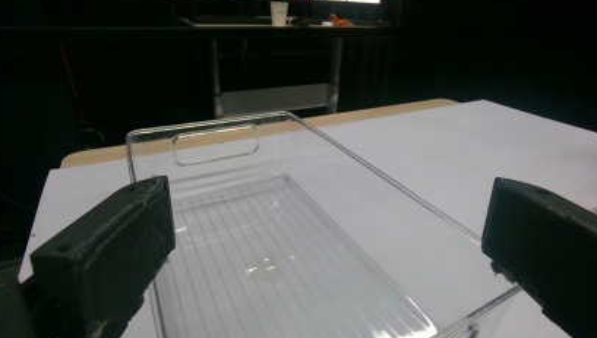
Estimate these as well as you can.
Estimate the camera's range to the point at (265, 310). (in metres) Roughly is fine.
Around 0.22 m.
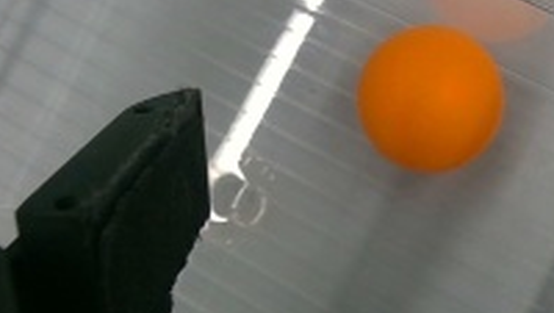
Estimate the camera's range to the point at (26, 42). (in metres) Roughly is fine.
Around 0.23 m.
